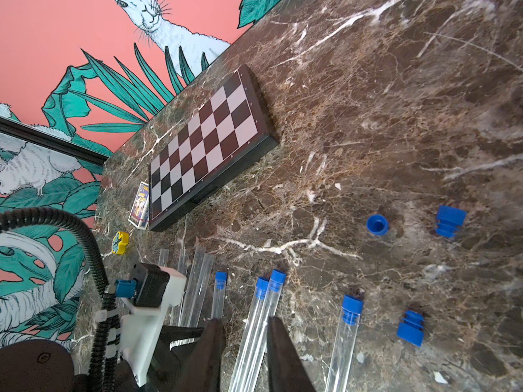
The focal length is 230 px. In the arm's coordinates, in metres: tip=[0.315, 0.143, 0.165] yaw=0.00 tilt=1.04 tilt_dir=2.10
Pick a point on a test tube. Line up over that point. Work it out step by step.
Test tube: at (353, 305)
Going straight down, the gripper lands at: (350, 309)
Offset right in the picture ≈ 0.003 m
Offset up in the picture ≈ 0.003 m
Picture right, in the arm's axes = (cos(yaw), sin(yaw)) = (cos(0.00), sin(0.00)) = (1.000, 0.000)
Picture up, in the arm's axes = (-sin(yaw), cos(yaw)) = (0.000, 1.000)
Move = offset right × picture right + offset up × picture up = 0.003 × (1.000, 0.000) + 0.003 × (0.000, 1.000) = (0.003, 0.003) m
Goal = tip + move = (0.315, 0.143) + (0.003, 0.003) = (0.318, 0.146) m
Length of the move = √(0.003² + 0.003²) = 0.004 m
Lined up before moving (within 0.02 m)? 0.004 < 0.02, so yes
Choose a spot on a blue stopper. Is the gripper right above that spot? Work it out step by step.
Blue stopper: at (452, 216)
Going straight down, the gripper lands at: (350, 309)
Offset right in the picture ≈ 0.083 m
Offset up in the picture ≈ 0.063 m
Picture right, in the arm's axes = (cos(yaw), sin(yaw)) = (cos(0.00), sin(0.00)) = (1.000, 0.000)
Picture up, in the arm's axes = (-sin(yaw), cos(yaw)) = (0.000, 1.000)
Move = offset right × picture right + offset up × picture up = 0.083 × (1.000, 0.000) + 0.063 × (0.000, 1.000) = (0.083, 0.063) m
Goal = tip + move = (0.315, 0.143) + (0.083, 0.063) = (0.398, 0.206) m
Length of the move = √(0.083² + 0.063²) = 0.104 m
Lined up (within 0.02 m)? 0.104 ≥ 0.02, so no
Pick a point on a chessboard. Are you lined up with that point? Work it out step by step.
Chessboard: at (225, 137)
Going straight down, the gripper lands at: (350, 309)
Offset right in the picture ≈ -0.135 m
Offset up in the picture ≈ 0.213 m
Picture right, in the arm's axes = (cos(yaw), sin(yaw)) = (cos(0.00), sin(0.00)) = (1.000, 0.000)
Picture up, in the arm's axes = (-sin(yaw), cos(yaw)) = (0.000, 1.000)
Move = offset right × picture right + offset up × picture up = -0.135 × (1.000, 0.000) + 0.213 × (0.000, 1.000) = (-0.135, 0.213) m
Goal = tip + move = (0.315, 0.143) + (-0.135, 0.213) = (0.180, 0.356) m
Length of the move = √((-0.135)² + 0.213²) = 0.252 m
Lined up (within 0.02 m)? 0.252 ≥ 0.02, so no
